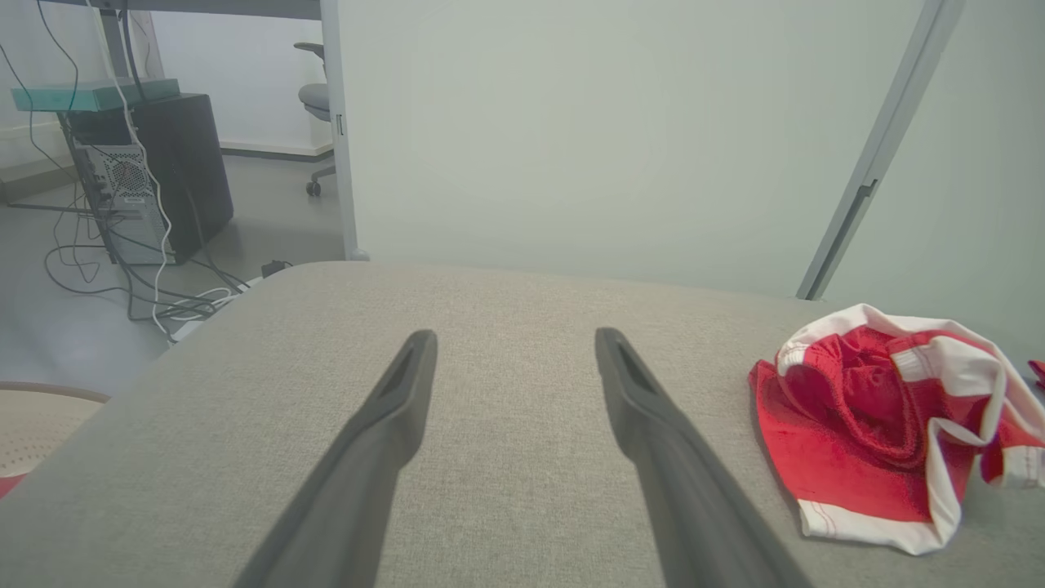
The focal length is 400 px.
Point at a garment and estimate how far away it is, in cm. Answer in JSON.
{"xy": [856, 440], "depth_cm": 28.2}
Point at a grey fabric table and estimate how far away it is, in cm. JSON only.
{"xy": [490, 309], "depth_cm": 42.7}
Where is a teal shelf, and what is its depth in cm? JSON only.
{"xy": [95, 94], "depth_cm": 87.7}
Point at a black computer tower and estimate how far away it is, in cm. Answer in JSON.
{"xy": [176, 171], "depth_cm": 121.0}
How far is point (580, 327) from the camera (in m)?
0.410
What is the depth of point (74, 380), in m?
0.802
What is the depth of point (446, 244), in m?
0.852
